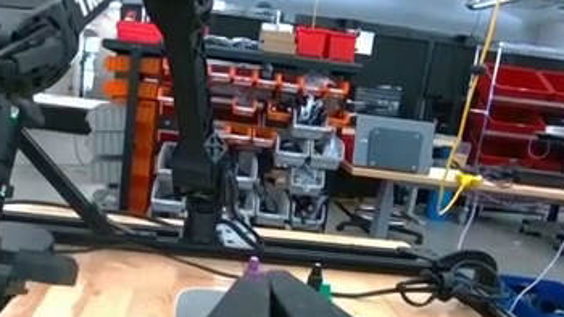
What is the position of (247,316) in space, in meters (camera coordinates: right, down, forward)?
(-0.006, 0.025, 0.081)

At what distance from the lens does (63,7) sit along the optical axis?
40.6 centimetres

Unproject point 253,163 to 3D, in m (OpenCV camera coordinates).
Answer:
(-0.131, 0.024, 2.303)

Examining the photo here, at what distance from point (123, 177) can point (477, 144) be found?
2413 millimetres

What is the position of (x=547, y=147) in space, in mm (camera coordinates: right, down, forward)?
(1746, -63, 3743)

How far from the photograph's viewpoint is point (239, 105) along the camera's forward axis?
2288 millimetres

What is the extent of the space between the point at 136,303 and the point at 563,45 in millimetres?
5433

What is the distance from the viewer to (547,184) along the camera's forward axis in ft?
8.609

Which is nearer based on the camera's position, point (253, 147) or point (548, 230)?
point (253, 147)

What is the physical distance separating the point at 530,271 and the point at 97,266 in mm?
3129

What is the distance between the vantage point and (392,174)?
2.302 metres

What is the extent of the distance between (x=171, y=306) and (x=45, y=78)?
0.297 metres

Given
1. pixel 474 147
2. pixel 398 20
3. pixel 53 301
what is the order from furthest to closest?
1. pixel 398 20
2. pixel 474 147
3. pixel 53 301

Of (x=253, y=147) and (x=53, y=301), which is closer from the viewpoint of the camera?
(x=53, y=301)

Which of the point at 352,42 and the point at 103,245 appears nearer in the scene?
the point at 103,245

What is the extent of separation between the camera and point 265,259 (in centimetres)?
75.3

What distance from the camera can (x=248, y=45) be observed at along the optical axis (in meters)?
2.275

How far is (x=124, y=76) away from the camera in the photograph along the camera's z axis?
8.279 ft

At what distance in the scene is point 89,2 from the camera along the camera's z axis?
441 mm

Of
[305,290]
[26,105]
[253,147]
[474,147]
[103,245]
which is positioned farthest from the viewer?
[474,147]

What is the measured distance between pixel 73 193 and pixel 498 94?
3.541 metres

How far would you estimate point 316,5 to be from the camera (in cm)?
492.7

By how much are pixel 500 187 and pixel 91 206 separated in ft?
6.922
